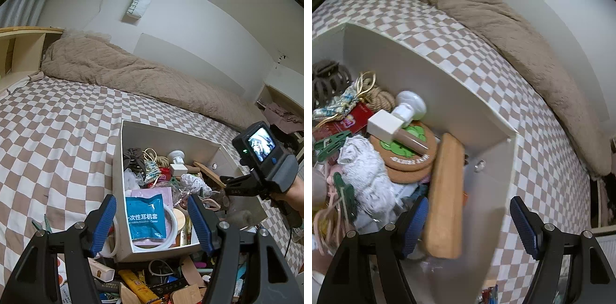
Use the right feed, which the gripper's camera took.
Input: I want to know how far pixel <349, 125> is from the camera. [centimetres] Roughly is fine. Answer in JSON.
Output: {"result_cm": 14}
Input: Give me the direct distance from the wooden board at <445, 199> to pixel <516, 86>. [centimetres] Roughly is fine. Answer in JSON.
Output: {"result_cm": 50}
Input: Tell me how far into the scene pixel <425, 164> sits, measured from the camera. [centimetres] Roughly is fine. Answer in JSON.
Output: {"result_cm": 18}
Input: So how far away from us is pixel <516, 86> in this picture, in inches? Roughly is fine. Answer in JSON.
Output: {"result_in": 19}
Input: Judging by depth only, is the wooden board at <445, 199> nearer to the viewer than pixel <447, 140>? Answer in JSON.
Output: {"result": true}
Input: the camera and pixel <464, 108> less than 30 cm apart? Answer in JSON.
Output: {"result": true}
